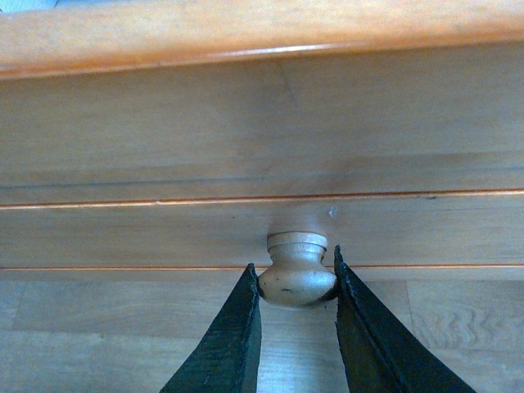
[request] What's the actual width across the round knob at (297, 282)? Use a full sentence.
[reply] The round knob at (297, 282) is roughly 1.6 cm across.
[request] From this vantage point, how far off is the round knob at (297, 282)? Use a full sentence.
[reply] Relative to the camera, the round knob at (297, 282) sits at a depth of 8.5 cm.
